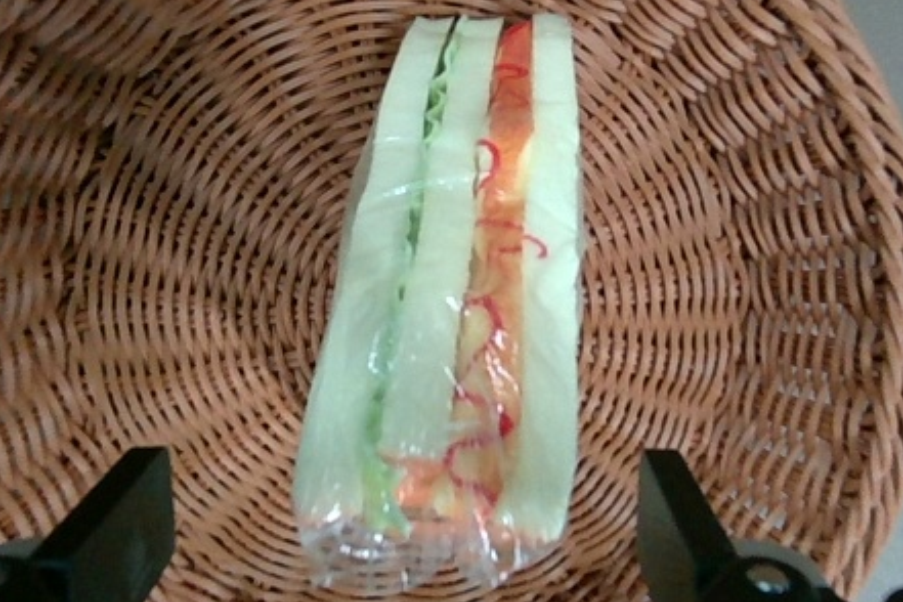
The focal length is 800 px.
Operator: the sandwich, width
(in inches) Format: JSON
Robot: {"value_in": 2.0}
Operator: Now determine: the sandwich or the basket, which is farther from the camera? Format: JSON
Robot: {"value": "basket"}
